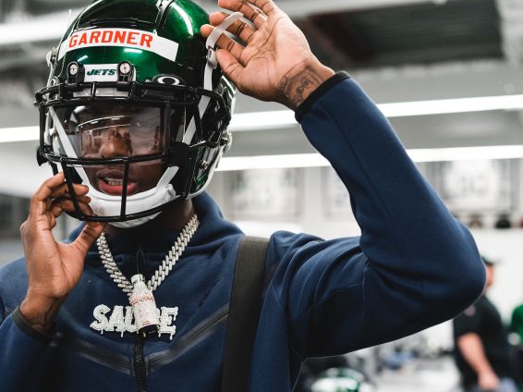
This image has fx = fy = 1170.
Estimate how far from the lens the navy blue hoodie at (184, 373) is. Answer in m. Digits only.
1.286
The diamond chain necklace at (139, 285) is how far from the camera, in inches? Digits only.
51.7
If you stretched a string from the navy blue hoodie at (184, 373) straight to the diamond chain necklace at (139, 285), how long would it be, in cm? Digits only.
11.2
